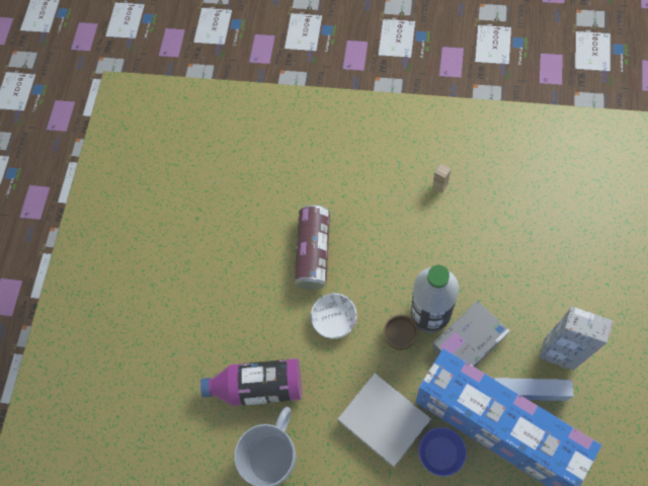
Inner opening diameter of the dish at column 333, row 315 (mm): 70
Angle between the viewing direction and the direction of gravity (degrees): 21
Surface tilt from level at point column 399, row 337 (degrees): 0
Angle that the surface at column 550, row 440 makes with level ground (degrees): 0
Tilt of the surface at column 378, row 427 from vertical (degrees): 90
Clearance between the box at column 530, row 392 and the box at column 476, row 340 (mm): 34
